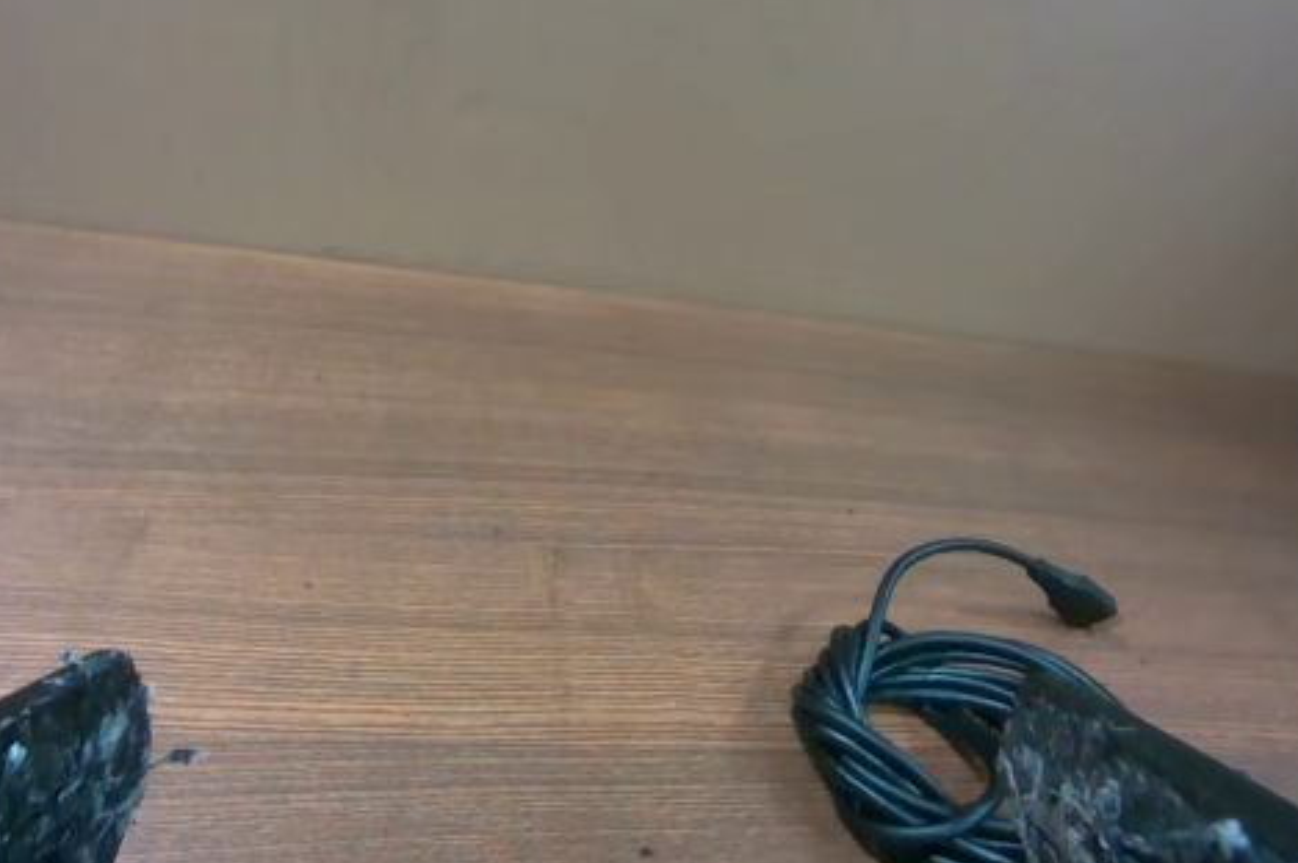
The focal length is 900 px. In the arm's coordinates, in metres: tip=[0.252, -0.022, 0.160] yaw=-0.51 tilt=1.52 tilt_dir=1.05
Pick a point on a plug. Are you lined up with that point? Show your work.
Plug: pixel (1080, 604)
Going straight down, the gripper lands: below the picture
Offset right in the picture ≈ 0.254 m
Offset up in the picture ≈ 0.238 m
Picture right, in the arm's axes = (cos(yaw), sin(yaw)) = (cos(-0.51), sin(-0.51)) = (0.873, -0.488)
Picture up, in the arm's axes = (-sin(yaw), cos(yaw)) = (0.488, 0.873)
Move = offset right × picture right + offset up × picture up = 0.254 × (0.873, -0.488) + 0.238 × (0.488, 0.873) = (0.338, 0.084) m
Target = tip + move = (0.252, -0.022) + (0.338, 0.084) = (0.590, 0.062) m
Distance to move = √(0.338² + 0.084²) = 0.348 m
Lined up (within 0.02 m)? 0.348 ≥ 0.02, so no
